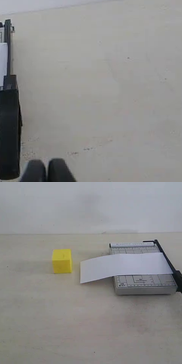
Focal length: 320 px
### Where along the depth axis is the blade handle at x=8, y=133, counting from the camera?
Roughly 27.7 cm.

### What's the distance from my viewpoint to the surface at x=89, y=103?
I'd say 41.6 cm.

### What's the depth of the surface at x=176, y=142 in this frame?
36.2 cm from the camera.

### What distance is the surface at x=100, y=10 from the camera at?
Looks like 64.1 cm.

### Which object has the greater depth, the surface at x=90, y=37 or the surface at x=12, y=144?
Farther: the surface at x=90, y=37

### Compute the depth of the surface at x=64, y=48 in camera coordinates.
The surface at x=64, y=48 sits about 52.9 cm away.

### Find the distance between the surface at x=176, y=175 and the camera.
32.7 cm or so.

